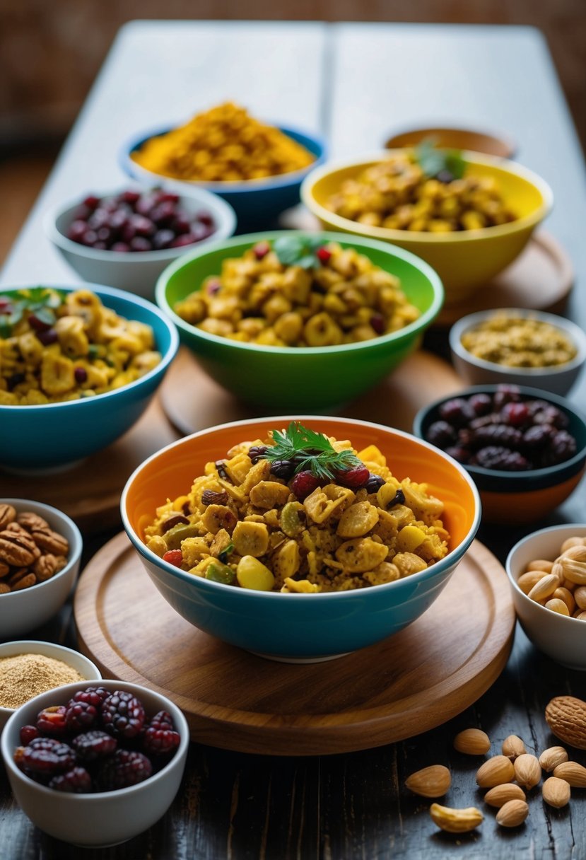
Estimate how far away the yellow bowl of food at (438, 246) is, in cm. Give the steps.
Opposite edges: (301, 201), (553, 201)
True span: about 17.3 cm
Span in the image = 553 - 301 = 252 px
Focal length: about 2110 px
Distance = focal length * true span / span in the image = 2110 * 17.3 / 252 = 144.9 cm
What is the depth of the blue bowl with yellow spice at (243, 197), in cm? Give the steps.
Opposite edges: (119, 164), (325, 160)
True span: about 15.0 cm
Span in the image = sqrt((325 - 119)^2 + (164 - 160)^2) = 206 px
Distance = focal length * true span / span in the image = 2110 * 15.0 / 206 = 153.6 cm
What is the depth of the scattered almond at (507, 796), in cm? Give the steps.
Opposite edges: (484, 800), (522, 790)
True span: about 2.0 cm
Span in the image = sqrt((522 - 484)^2 + (800 - 790)^2) = 39 px
Distance = focal length * true span / span in the image = 2110 * 2.0 / 39 = 108.2 cm
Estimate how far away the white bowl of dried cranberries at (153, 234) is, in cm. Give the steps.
Opposite edges: (48, 230), (234, 230)
True span: about 12.7 cm
Span in the image = 234 - 48 = 186 px
Distance = focal length * true span / span in the image = 2110 * 12.7 / 186 = 144.1 cm
